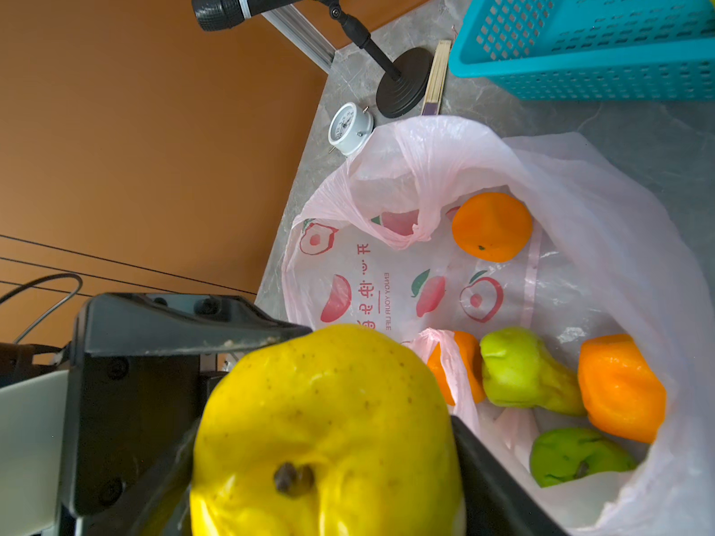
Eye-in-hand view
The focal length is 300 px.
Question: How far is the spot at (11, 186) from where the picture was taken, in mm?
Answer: 450 millimetres.

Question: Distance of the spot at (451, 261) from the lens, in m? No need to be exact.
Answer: 0.39 metres.

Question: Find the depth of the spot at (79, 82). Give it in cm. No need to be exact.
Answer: 48 centimetres.

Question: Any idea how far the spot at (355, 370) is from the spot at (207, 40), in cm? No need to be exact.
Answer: 78 centimetres.

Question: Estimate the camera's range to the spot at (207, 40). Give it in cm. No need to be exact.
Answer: 60 centimetres.

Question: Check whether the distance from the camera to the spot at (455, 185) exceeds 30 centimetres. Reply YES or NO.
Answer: NO.

